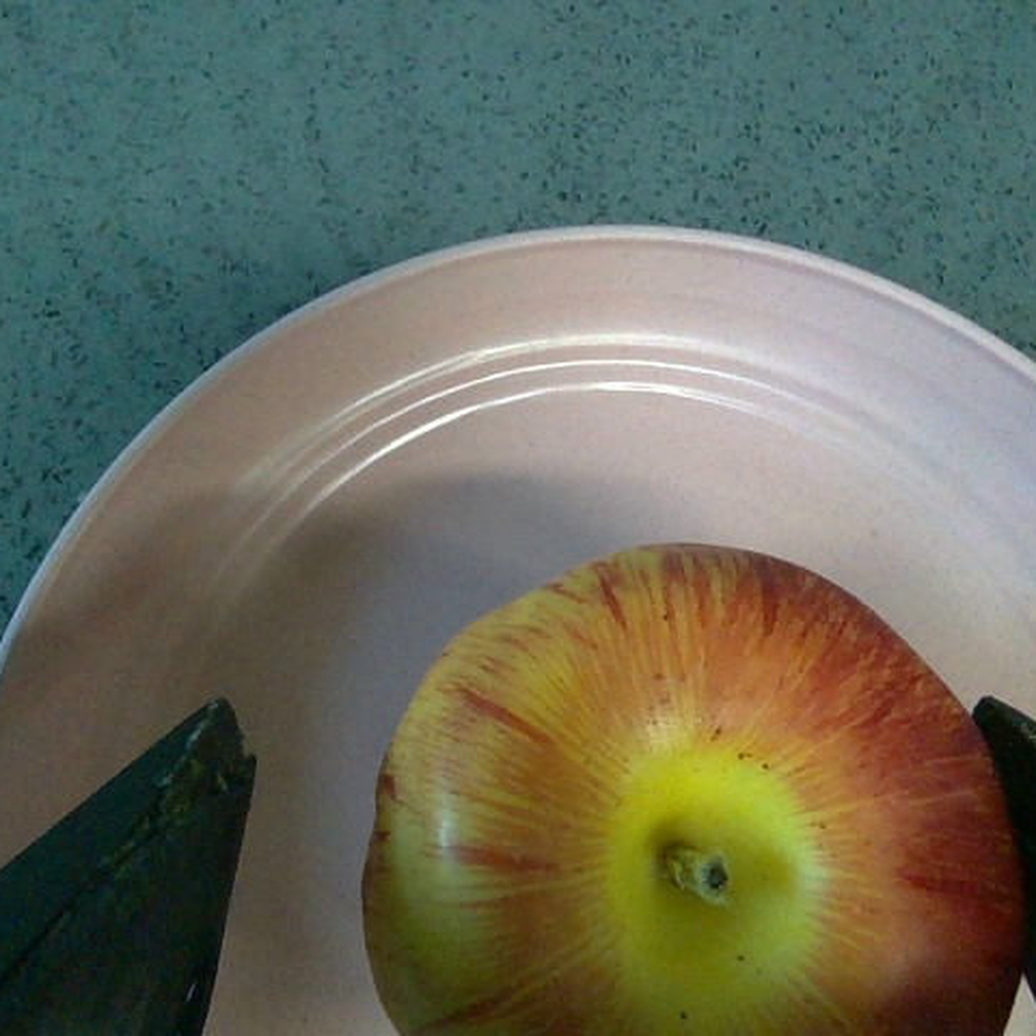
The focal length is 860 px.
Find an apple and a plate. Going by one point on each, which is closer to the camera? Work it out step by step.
Apple: at (687, 799), depth ≈ 8.0 cm
Plate: at (514, 409), depth ≈ 16.2 cm
Depths: 8.0 < 16.2
Answer: apple
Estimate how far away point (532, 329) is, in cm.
15.9
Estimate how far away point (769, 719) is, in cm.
8.2
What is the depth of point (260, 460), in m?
0.15
